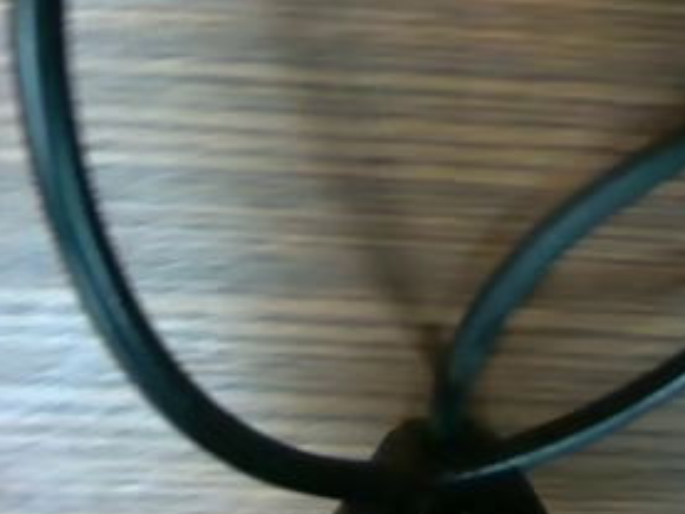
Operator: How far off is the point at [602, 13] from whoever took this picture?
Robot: Relative to the camera, the point at [602, 13] sits at a depth of 7.5 cm.
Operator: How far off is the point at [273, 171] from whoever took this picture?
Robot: Relative to the camera, the point at [273, 171] sits at a depth of 8.7 cm.
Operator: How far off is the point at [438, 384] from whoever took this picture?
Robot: Relative to the camera, the point at [438, 384] sits at a depth of 9.4 cm.
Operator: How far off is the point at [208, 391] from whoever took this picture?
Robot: Relative to the camera, the point at [208, 391] sits at a depth of 10.0 cm.
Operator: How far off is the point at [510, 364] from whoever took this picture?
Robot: Relative to the camera, the point at [510, 364] sits at a depth of 9.2 cm.
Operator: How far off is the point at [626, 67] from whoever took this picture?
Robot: Relative to the camera, the point at [626, 67] sits at a depth of 7.7 cm.
